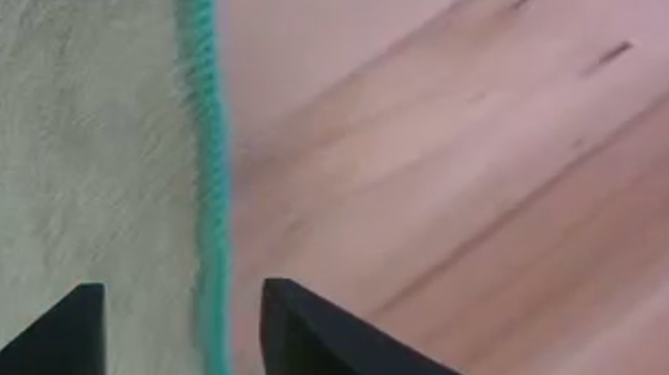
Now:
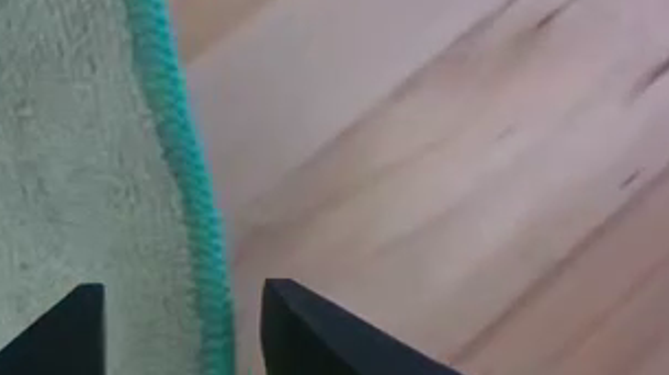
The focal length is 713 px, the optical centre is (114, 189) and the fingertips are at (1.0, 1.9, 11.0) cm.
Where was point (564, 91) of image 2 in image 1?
[532, 63]
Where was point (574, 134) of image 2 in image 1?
[535, 102]
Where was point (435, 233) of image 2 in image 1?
[408, 178]
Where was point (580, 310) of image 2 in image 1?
[519, 252]
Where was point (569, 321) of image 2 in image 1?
[508, 261]
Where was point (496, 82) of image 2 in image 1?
[474, 52]
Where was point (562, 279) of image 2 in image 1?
[509, 225]
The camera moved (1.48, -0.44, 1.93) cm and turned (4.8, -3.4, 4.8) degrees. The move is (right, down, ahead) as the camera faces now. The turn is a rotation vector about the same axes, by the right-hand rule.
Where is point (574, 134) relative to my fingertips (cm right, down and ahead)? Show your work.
In image 1: (535, 102)
Lens distortion: small
Without the rotation = (535, 102) rotated by (-4.8, 3.4, -4.8) degrees = (583, 122)
Shift in y = 122 - 134 = -12 px
Pixels from centre = 122 - 189 = -67 px
Depth = (focal length · move down - pixels from centre · move ahead) / shift = (713 · (-0.44) - (-67) · 1.93) / (-12) = (-313.72 - (-129.31)) / (-12) = -184.41 / (-12) = 15.4 cm
Right of the camera = (x - centre x) · depth / focal length = (574 - 114) · 15.4 / 713 = 9.9 cm
Down from the camera = (y - centre y) · depth / focal length = (134 - 189) · 15.4 / 713 = -1.2 cm
From the fingertips = (right, down, depth) - fingertips = (9.9, -1.2, 15.4) - (1.0, 1.9, 11.0) = (8.9, -3.1, 4.4) cm
Between the fingers? no
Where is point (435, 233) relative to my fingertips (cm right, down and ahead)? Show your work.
In image 1: (408, 178)
Lens distortion: small
Without the rotation = (408, 178) rotated by (-4.8, 3.4, -4.8) degrees = (460, 211)
Shift in x = 460 - 435 = 25 px
Pixels from centre = 460 - 114 = 346 px
Depth = (focal length · move right - pixels from centre · move ahead) / shift = (713 · 1.48 - 346 · 1.93) / 25 = (1055.24 - 667.78) / 25 = 387.46 / 25 = 15.5 cm
Right of the camera = (x - centre x) · depth / focal length = (435 - 114) · 15.5 / 713 = 7.0 cm
Down from the camera = (y - centre y) · depth / focal length = (233 - 189) · 15.5 / 713 = 1.0 cm
From the fingertips = (right, down, depth) - fingertips = (7.0, 1.0, 15.5) - (1.0, 1.9, 11.0) = (6.0, -0.9, 4.5) cm
Between the fingers? no
